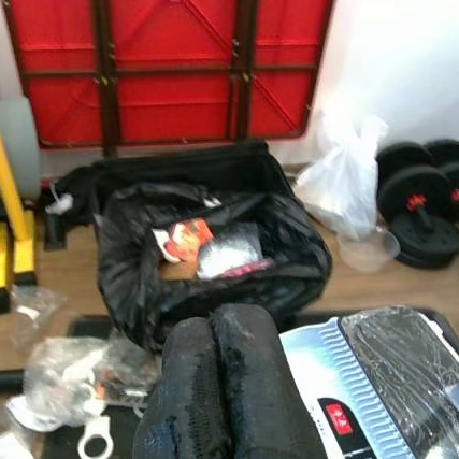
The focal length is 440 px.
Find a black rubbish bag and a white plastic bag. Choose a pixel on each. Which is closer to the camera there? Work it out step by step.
Black rubbish bag: at (147, 305), depth ~ 84.1 cm
White plastic bag: at (335, 188), depth ~ 130.2 cm
Compare the depths: 84.1 < 130.2
Answer: black rubbish bag
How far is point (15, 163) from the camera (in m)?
1.094
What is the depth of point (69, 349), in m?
0.948
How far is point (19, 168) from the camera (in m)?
1.105
